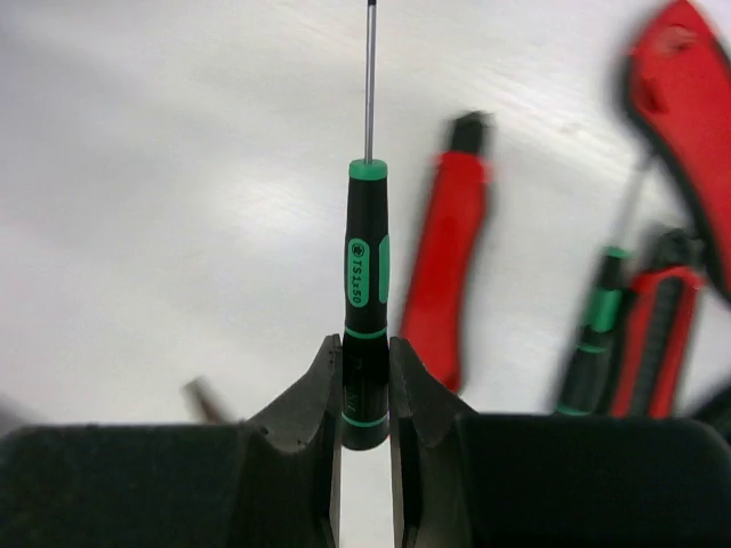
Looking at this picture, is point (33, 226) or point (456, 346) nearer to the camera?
point (456, 346)

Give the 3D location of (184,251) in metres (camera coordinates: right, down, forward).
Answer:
(-0.122, -0.017, 0.292)

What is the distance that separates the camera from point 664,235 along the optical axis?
21.3cm

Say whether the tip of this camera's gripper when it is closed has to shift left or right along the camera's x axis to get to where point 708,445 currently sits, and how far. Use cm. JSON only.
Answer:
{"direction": "right", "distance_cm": 2.7}

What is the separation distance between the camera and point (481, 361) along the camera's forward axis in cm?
25.9

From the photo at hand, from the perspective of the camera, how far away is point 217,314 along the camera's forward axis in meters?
0.297

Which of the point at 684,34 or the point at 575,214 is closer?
the point at 684,34

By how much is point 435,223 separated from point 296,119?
0.325 ft

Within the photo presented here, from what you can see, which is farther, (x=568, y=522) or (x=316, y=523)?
(x=316, y=523)

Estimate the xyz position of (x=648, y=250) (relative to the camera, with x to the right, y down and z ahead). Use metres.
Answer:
(0.138, -0.013, 0.222)

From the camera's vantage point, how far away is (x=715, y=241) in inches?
8.07

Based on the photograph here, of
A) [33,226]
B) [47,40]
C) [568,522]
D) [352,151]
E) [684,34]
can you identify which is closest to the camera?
[568,522]

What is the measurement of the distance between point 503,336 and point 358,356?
0.147 m

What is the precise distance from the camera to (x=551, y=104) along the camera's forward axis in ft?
0.715

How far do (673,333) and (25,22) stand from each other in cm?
41.4

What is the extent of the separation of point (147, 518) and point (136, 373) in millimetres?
342

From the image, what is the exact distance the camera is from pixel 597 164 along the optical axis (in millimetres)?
219

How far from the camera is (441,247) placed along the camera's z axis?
0.757 ft

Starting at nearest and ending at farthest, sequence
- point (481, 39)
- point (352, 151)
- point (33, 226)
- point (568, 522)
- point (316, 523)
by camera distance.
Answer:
1. point (568, 522)
2. point (316, 523)
3. point (481, 39)
4. point (352, 151)
5. point (33, 226)

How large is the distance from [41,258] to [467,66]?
32.0 centimetres

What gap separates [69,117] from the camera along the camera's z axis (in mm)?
289

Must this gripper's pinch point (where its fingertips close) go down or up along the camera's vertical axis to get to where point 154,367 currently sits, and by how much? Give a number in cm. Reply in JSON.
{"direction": "down", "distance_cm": 4.2}

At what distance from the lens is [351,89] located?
0.240 metres

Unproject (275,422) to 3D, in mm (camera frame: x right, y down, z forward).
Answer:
(-17, 25, 78)

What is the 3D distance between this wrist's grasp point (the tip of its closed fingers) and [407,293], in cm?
11.5

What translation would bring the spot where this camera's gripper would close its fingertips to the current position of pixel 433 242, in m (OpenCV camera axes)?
(0.034, -0.041, 0.083)

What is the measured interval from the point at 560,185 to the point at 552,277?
4.8 cm
